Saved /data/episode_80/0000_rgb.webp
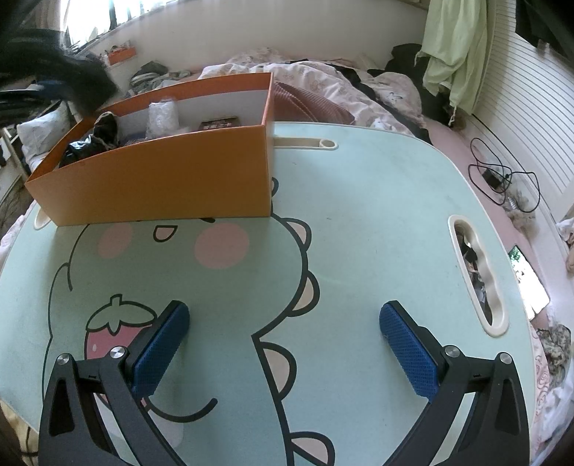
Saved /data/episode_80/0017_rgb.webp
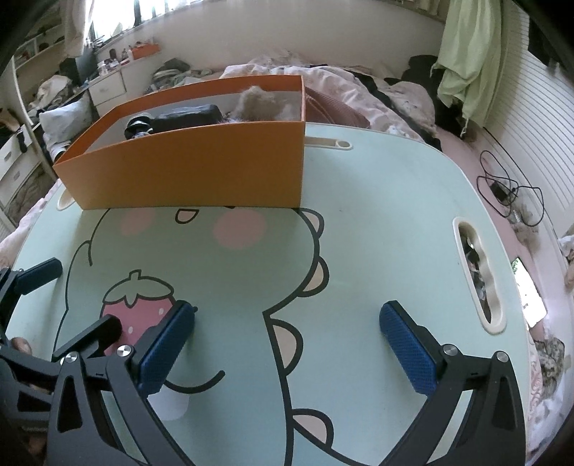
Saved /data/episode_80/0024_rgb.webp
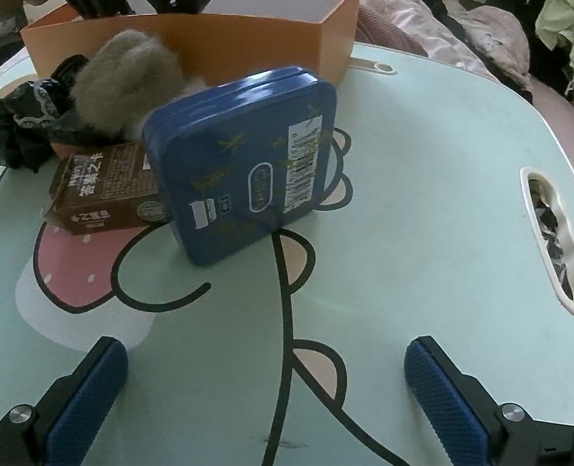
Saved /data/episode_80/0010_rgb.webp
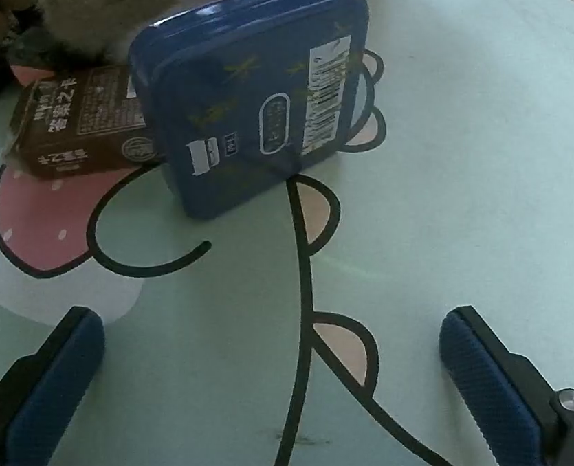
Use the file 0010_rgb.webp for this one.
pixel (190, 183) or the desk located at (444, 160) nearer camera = pixel (190, 183)
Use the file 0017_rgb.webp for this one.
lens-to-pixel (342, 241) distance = 13.7 cm
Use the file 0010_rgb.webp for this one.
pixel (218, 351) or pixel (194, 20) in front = pixel (194, 20)
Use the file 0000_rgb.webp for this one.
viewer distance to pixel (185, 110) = 18.6 cm
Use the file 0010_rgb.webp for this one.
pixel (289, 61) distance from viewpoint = 9.6 cm
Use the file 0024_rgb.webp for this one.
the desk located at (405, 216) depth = 15.0 cm
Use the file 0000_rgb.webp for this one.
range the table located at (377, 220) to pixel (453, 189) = 10.7 cm
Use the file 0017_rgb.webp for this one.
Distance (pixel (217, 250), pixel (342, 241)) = 7.9 cm
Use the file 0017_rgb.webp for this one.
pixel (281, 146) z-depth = 11.2 cm
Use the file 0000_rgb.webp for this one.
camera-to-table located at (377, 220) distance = 14.8 cm
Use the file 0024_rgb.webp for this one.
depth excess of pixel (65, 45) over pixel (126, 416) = 7.0 cm
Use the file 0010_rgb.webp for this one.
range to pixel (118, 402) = 10.3 cm
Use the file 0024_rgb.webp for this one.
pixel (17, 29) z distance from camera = 102.5 cm
